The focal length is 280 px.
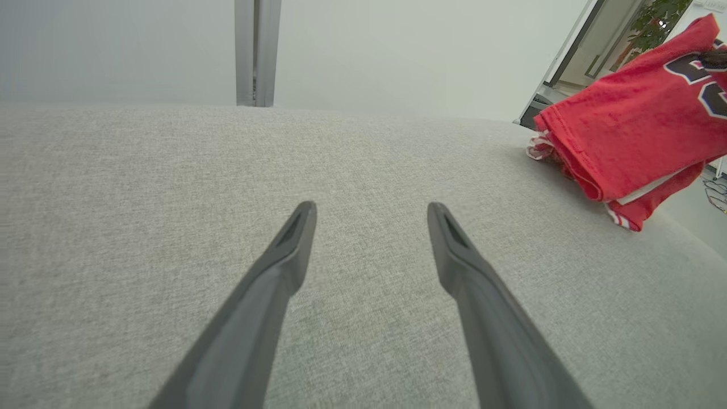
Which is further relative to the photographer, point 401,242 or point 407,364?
point 401,242

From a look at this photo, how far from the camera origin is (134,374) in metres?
0.103

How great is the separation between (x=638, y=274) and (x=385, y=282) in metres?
0.263

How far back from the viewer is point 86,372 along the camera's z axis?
99 millimetres

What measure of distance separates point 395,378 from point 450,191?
6.77 inches

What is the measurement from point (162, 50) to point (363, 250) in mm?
527

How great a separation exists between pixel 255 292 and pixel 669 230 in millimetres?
526

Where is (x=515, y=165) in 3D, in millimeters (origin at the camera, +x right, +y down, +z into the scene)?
(197, -38, 355)

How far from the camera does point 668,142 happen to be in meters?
0.278

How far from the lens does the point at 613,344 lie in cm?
18.1

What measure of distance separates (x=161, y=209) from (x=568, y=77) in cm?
513.3

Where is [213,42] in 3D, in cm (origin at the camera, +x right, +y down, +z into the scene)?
(-27.1, -27.5, 48.6)

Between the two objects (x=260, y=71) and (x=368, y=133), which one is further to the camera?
(x=260, y=71)

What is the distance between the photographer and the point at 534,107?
3.644 ft

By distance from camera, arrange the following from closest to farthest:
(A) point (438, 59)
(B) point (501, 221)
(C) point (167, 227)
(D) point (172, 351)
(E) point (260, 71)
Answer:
(D) point (172, 351), (C) point (167, 227), (B) point (501, 221), (E) point (260, 71), (A) point (438, 59)

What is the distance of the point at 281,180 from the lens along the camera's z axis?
210mm

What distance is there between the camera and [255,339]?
2.39 inches

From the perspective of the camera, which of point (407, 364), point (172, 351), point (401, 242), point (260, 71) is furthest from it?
point (260, 71)

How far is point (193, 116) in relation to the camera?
0.263m

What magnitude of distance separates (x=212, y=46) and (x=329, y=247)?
1.659ft

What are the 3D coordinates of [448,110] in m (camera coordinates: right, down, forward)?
(0.269, -0.271, 0.880)

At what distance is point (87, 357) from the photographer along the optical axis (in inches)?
4.03

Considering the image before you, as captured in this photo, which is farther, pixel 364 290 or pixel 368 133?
pixel 368 133
